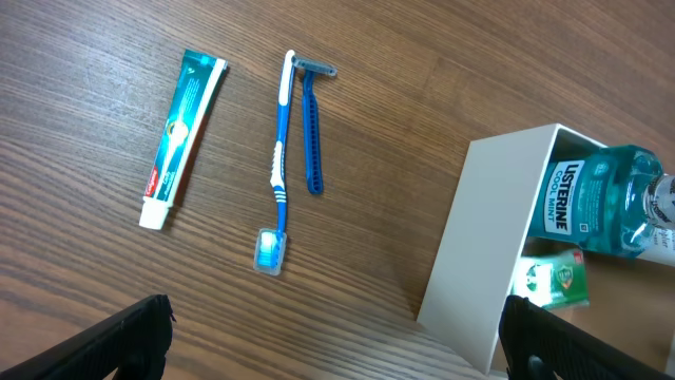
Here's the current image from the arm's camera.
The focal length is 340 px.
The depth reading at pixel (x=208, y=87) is 27 centimetres.
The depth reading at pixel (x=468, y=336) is 25 centimetres.
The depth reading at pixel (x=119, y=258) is 27 centimetres.
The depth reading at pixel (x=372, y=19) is 32 centimetres.
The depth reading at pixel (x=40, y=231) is 25 centimetres.
